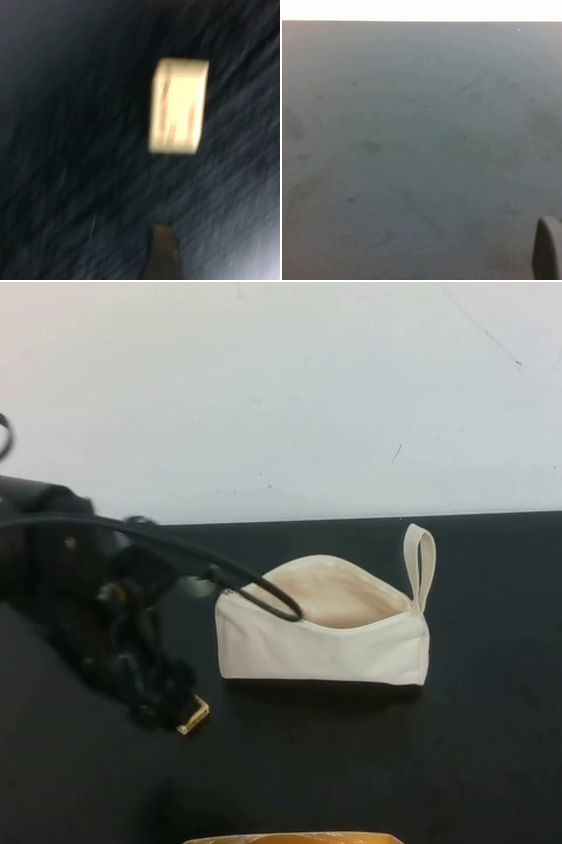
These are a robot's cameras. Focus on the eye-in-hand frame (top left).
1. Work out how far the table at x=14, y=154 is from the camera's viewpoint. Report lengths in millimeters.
Close to 199 mm.
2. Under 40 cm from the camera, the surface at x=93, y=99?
Yes
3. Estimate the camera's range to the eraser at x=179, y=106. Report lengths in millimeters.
It's about 192 mm away.
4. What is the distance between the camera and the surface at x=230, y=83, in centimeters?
Its depth is about 19.9 cm.
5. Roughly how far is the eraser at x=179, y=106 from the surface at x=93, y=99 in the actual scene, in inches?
roughly 1.6 in
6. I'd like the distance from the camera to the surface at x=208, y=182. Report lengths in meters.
The depth is 0.203 m.
